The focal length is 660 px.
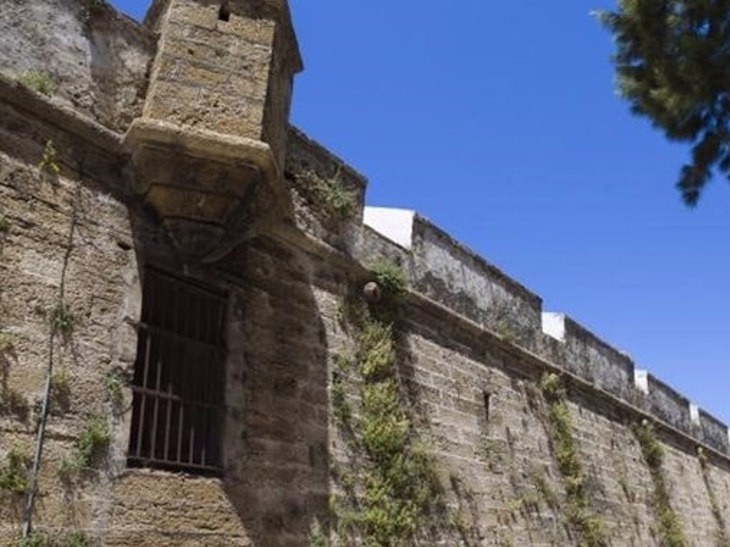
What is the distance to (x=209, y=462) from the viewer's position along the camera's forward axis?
4.96 meters

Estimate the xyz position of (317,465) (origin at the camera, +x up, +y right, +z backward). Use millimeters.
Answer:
(-1684, -413, -5686)

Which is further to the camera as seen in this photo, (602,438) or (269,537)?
(602,438)

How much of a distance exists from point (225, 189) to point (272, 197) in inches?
16.6

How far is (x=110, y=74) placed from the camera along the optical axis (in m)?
5.10

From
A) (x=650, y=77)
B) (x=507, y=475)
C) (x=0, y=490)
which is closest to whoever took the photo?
(x=0, y=490)

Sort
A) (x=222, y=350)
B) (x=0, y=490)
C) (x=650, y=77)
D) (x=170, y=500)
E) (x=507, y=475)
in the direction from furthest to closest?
(x=507, y=475)
(x=650, y=77)
(x=222, y=350)
(x=170, y=500)
(x=0, y=490)

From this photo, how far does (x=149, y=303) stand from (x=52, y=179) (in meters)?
1.07

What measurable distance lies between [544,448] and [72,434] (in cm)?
702

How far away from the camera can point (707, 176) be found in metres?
6.05

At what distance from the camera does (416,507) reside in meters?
6.53

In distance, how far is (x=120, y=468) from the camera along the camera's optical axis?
14.1 ft

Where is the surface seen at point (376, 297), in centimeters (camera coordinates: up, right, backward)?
(-26, 13, -704)

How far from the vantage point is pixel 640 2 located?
6135 millimetres

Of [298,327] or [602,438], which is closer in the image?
[298,327]

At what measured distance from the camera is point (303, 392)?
5.81 meters

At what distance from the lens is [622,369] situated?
13.0 m

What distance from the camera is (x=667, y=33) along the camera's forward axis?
6075mm

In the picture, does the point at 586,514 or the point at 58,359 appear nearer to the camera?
the point at 58,359

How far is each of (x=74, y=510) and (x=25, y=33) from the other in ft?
10.5

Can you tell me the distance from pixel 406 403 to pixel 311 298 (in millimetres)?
1690

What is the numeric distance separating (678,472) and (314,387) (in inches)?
459

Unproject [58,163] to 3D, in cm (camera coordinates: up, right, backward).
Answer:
(74, -208, -463)
